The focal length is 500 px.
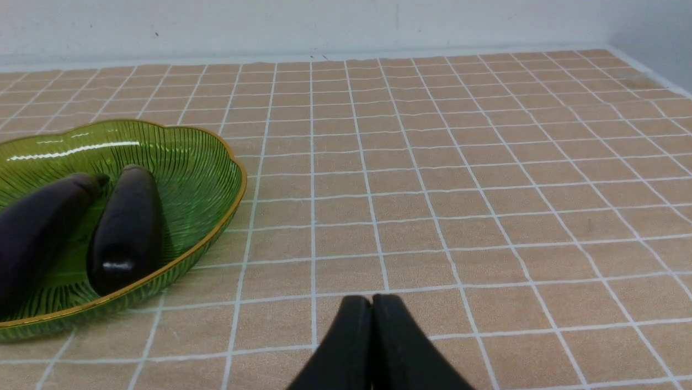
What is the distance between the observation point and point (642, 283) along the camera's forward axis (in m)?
0.32

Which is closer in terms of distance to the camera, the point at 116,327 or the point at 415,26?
the point at 116,327

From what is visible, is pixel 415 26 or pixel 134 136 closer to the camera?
pixel 134 136

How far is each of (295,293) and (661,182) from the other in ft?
1.09

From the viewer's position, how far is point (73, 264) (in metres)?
0.35

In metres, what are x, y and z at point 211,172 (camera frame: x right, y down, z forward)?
(-0.108, -0.018, 0.407)

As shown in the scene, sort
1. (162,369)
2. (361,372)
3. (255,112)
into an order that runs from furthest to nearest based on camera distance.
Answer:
1. (255,112)
2. (162,369)
3. (361,372)

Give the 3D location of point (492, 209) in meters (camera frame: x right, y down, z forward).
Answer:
(0.117, 0.011, 0.399)

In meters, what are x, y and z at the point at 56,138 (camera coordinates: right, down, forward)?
(-0.241, -0.047, 0.425)

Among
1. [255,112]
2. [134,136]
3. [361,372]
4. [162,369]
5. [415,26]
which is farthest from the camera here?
[415,26]

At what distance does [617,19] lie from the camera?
715 millimetres

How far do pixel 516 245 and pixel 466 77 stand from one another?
353 millimetres

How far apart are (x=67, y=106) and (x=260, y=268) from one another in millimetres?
386

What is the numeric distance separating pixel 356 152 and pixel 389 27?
29.5 centimetres

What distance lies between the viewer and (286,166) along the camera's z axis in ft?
1.52

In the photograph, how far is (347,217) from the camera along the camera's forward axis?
0.39 m

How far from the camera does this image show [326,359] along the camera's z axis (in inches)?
3.36

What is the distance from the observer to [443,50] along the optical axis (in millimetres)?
727

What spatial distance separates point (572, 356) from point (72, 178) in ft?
1.23

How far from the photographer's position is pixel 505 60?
0.70m

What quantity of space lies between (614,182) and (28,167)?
0.49 meters

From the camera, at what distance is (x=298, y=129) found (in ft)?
1.73

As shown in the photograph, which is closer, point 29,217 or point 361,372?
point 361,372
